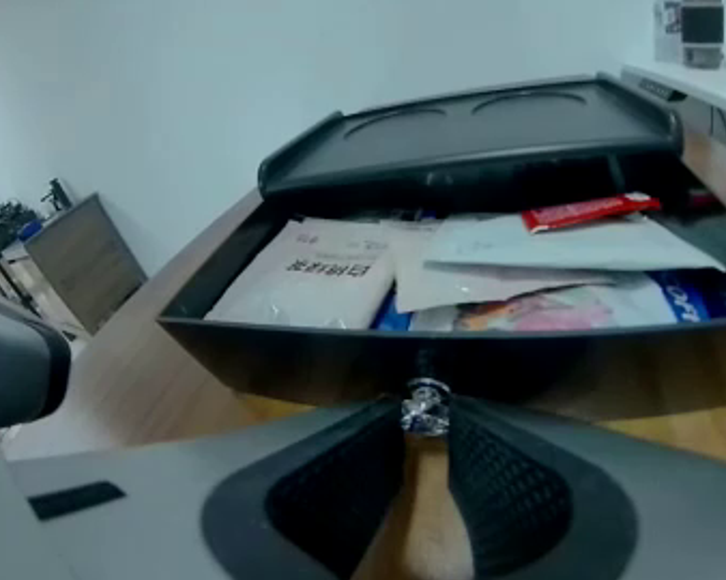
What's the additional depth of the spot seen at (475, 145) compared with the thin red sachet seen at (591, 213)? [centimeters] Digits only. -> 2.5
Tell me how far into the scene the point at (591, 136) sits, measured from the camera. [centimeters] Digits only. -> 12.4
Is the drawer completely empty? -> No, it holds packets
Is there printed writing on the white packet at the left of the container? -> Yes, it has dark characters printed on it.
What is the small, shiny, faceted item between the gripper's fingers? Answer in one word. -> Knob
